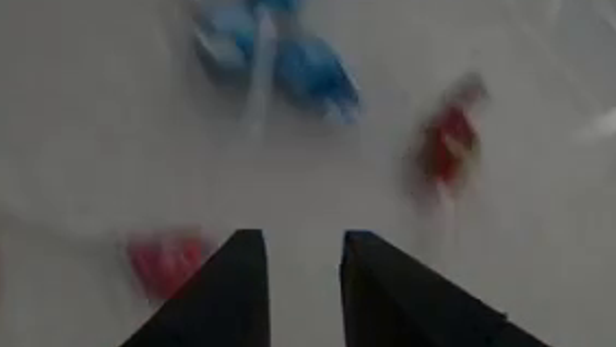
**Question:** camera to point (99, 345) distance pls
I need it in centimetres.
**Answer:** 18.5 centimetres

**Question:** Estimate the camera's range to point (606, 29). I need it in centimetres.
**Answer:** 31.1 centimetres

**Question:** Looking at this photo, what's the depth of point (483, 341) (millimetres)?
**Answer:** 72 millimetres

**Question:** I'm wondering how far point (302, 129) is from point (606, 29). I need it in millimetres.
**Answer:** 155 millimetres

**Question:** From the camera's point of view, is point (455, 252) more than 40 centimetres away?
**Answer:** No

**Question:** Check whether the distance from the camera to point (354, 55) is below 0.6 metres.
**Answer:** Yes

